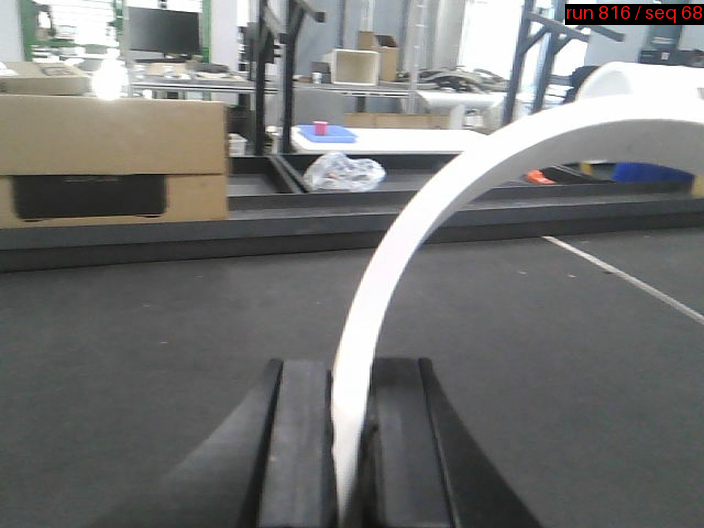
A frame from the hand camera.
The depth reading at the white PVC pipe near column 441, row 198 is 12.2 centimeters.
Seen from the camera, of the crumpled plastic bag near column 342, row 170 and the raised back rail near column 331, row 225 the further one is the crumpled plastic bag.
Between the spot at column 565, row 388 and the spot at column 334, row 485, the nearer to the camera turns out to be the spot at column 334, row 485.
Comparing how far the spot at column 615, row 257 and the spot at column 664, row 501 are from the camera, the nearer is the spot at column 664, row 501.
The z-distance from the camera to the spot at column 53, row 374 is 67.6 centimeters.
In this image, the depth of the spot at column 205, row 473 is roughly 7.7 centimeters.
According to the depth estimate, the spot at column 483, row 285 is 100.5 centimeters from the camera.
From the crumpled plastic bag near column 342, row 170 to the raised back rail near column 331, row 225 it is 85.2 centimeters.
